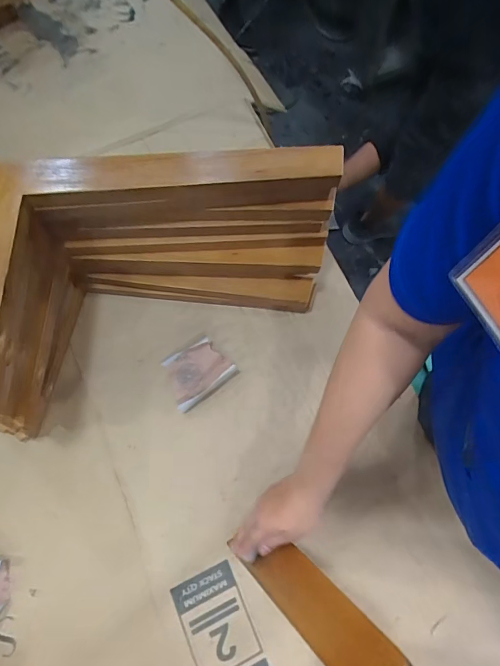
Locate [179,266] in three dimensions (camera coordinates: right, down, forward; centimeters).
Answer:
(-11.1, -10.4, 62.4)

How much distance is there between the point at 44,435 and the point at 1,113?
28.14 inches

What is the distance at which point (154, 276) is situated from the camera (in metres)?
0.651

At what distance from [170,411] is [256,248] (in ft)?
0.969

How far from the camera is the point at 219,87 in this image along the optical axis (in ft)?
2.416

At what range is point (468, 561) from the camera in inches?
22.50

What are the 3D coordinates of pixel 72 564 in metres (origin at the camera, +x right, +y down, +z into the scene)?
(-0.254, 0.331, 0.570)

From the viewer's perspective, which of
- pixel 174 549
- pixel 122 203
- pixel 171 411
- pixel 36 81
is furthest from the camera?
pixel 36 81

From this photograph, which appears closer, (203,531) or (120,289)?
(203,531)

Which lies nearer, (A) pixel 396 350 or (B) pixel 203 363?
(A) pixel 396 350

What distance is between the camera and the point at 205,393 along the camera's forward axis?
2.056ft

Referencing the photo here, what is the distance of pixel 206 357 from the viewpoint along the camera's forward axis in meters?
0.656

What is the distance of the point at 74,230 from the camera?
0.564 metres

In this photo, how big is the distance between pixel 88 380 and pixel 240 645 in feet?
1.462

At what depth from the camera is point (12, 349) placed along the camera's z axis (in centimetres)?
47.7

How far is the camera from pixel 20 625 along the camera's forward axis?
1.789 feet

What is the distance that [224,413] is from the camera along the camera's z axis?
64.6cm

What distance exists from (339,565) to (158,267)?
20.50 inches

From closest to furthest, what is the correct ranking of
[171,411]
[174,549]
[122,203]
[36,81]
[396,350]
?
[396,350], [122,203], [174,549], [171,411], [36,81]

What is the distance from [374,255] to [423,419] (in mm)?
948

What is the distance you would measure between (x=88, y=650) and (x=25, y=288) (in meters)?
0.492

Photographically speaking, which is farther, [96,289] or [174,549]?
[96,289]

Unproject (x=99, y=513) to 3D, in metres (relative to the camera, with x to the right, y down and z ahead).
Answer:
(-0.224, 0.269, 0.593)
